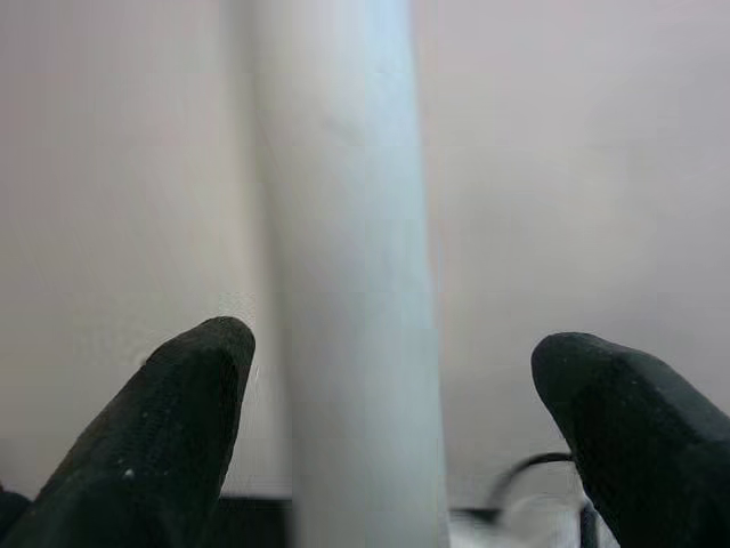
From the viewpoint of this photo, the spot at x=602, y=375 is 7.8 cm away.
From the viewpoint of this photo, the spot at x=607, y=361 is 7.9 cm away.
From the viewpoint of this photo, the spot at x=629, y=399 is 7.2 cm away.
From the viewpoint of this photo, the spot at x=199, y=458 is 6.9 cm away.
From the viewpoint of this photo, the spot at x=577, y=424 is 8.2 cm away.
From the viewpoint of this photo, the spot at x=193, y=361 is 7.5 cm away.
